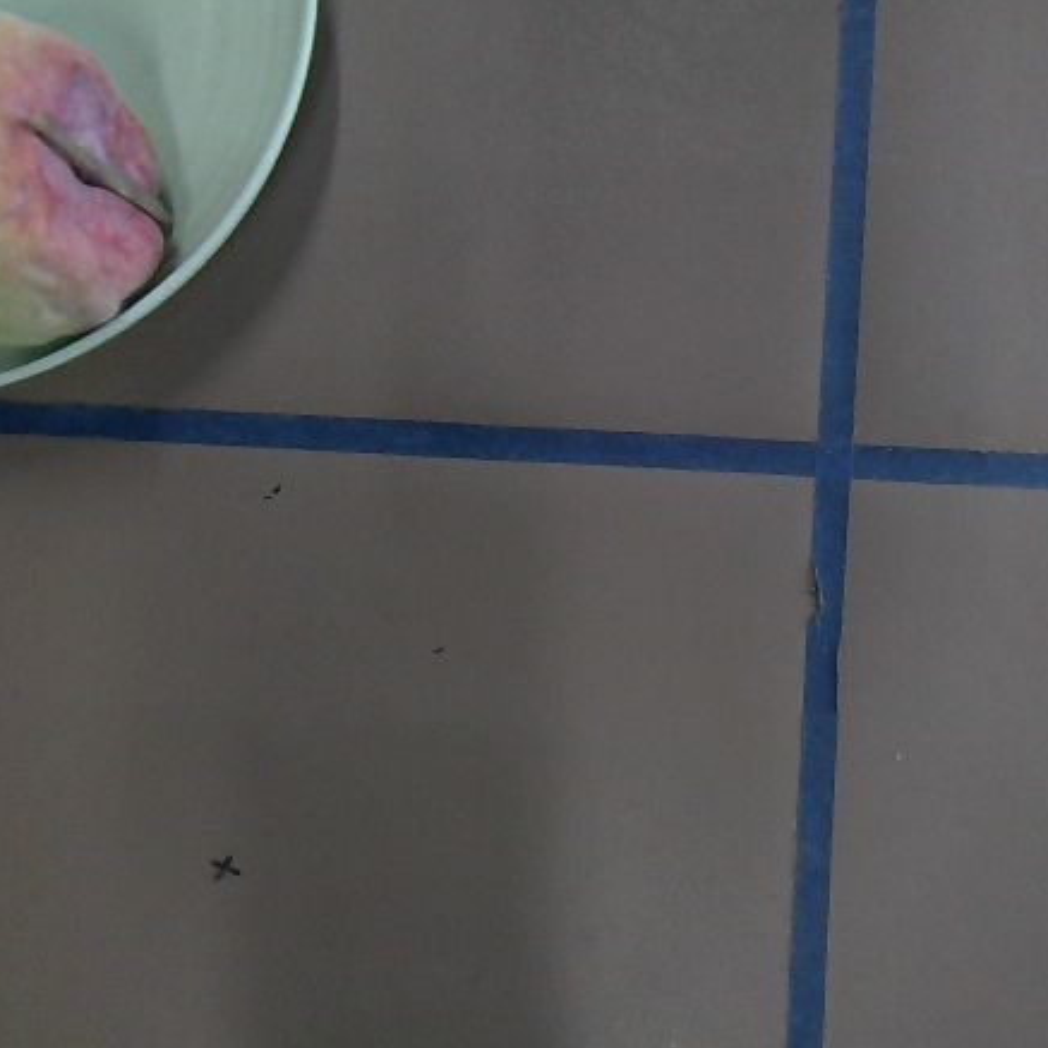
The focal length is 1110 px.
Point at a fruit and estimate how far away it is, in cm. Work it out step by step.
Position in the image: (22, 209)
Opposite edges: (23, 22), (23, 344)
Span in the image = 344 - 22 = 322 px
Real span ~ 7.5 cm
Distance from the camera = focal length * real span / span in the image = 1110 * 7.5 / 322 = 25.9 cm
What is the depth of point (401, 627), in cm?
31.6
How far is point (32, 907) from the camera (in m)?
0.312
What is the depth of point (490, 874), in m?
0.314
